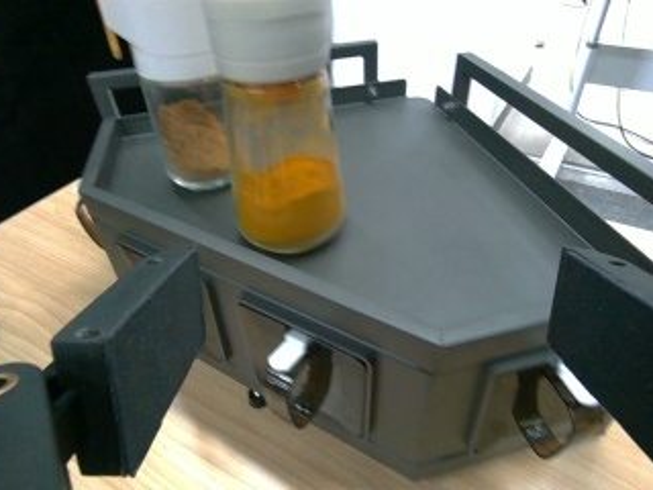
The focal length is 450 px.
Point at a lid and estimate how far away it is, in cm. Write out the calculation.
Pixel: (270, 35)
Edge pixels: (213, 41), (329, 41)
Apparent span = 329 - 213 = 116 px
Physical span: about 5.1 cm
Distance from the camera = focal length * physical span / apparent span = 450 * 5.1 / 116 = 19.8 cm
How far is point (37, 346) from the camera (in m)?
0.367
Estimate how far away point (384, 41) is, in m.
1.878
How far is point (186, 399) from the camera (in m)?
0.309
